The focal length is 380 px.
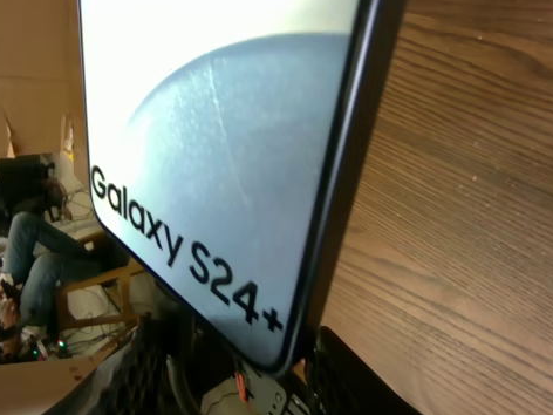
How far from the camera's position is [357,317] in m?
0.364

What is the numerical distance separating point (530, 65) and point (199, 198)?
0.248 m

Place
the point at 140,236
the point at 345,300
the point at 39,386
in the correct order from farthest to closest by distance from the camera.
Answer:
the point at 345,300 → the point at 39,386 → the point at 140,236

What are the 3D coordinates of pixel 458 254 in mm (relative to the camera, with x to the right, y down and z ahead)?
(133, 35, 290)

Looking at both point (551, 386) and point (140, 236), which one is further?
point (551, 386)

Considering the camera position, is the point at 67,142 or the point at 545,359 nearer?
the point at 545,359

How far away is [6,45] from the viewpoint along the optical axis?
2.085 feet

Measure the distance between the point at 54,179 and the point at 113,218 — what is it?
3977mm

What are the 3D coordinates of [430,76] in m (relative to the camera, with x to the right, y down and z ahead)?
(0.108, -0.092, 0.276)

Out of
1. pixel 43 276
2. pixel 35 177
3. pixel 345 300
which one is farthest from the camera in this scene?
pixel 35 177

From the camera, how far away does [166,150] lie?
0.077m

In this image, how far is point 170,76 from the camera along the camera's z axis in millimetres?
72

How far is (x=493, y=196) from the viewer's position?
0.266 metres

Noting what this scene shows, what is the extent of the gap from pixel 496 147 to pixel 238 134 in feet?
0.807

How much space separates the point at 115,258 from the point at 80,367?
208.2 cm

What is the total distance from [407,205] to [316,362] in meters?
0.248

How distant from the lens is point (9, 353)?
1.640m

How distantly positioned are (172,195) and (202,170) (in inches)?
0.42

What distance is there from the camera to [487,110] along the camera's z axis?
0.257 metres

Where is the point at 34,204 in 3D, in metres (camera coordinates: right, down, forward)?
(-2.291, -0.027, 3.400)

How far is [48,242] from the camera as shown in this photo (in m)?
1.912

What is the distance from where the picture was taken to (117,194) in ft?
0.304

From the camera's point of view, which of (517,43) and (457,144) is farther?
(457,144)
